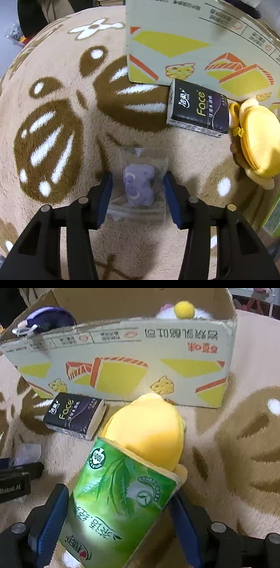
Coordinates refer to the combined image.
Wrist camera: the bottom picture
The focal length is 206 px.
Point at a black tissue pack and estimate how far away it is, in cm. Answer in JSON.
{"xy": [73, 413], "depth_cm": 22.3}
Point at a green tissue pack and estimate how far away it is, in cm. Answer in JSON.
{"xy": [119, 507], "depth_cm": 9.5}
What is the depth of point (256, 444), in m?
0.174
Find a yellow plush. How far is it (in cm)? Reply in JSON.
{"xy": [148, 431], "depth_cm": 17.0}
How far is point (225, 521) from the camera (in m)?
0.152
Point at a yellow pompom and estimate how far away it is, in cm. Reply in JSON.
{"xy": [181, 309], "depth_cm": 12.7}
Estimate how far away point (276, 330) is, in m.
0.239
